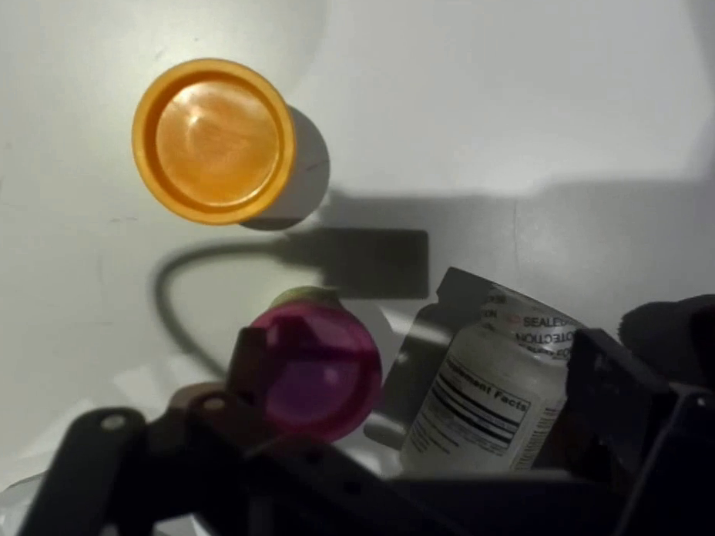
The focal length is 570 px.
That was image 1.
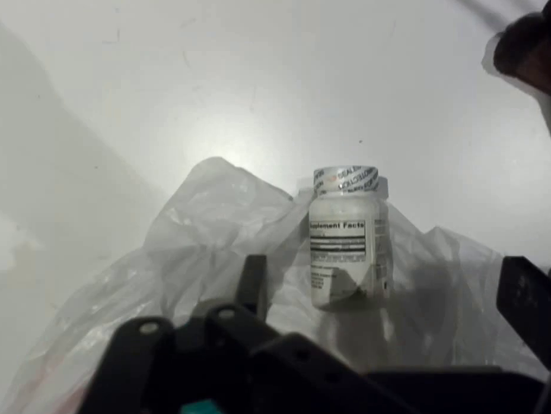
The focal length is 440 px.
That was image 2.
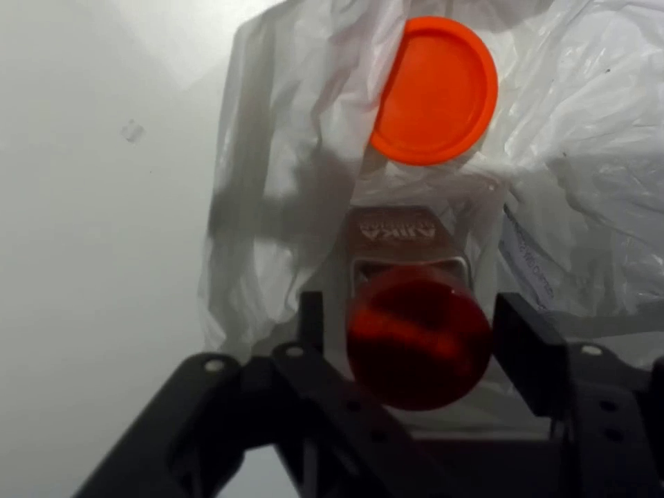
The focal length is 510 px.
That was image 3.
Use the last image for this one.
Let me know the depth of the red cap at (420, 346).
14.9 centimeters
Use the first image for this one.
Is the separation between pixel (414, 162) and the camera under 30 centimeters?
yep
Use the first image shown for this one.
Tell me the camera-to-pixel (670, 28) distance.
22.9 centimeters
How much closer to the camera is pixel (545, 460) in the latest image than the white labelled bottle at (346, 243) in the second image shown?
14.5 centimeters
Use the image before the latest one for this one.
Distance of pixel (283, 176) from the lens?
29.8 centimeters
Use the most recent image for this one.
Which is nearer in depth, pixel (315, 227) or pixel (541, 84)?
pixel (315, 227)
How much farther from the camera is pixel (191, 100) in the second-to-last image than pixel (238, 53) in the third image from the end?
9.2 centimeters
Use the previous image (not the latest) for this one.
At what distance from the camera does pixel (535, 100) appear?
27.4 centimeters
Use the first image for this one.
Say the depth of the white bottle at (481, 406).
20.7 centimeters
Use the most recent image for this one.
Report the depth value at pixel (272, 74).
14.3 centimeters
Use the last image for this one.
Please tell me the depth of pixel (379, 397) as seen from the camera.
15.4 centimeters
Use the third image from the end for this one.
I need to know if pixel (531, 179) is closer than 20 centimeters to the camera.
nope
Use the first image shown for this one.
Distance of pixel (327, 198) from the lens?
23.0 centimeters
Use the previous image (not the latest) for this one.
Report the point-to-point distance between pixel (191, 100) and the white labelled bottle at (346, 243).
15.4 centimeters
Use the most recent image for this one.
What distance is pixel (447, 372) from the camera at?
15.1 centimeters
